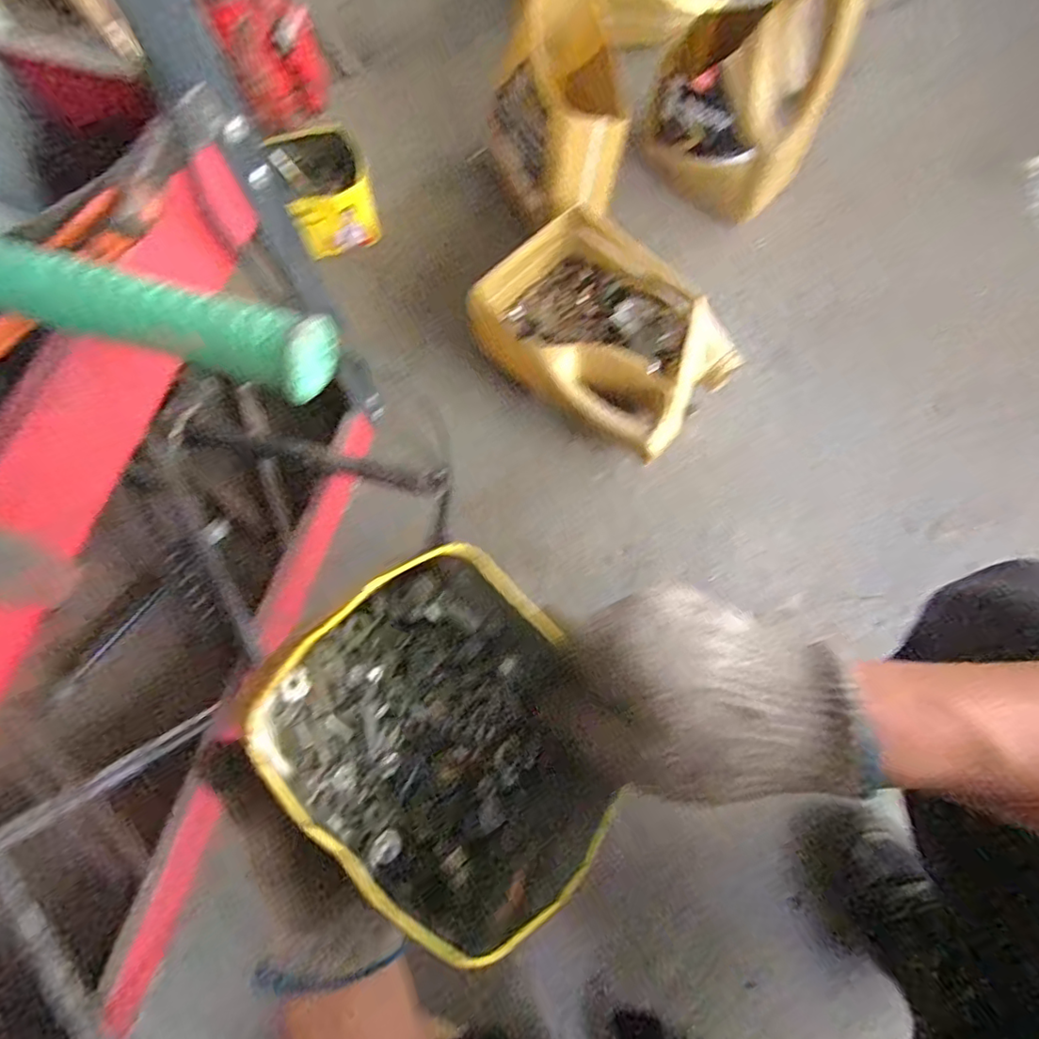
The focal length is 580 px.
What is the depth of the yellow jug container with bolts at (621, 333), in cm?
71.4
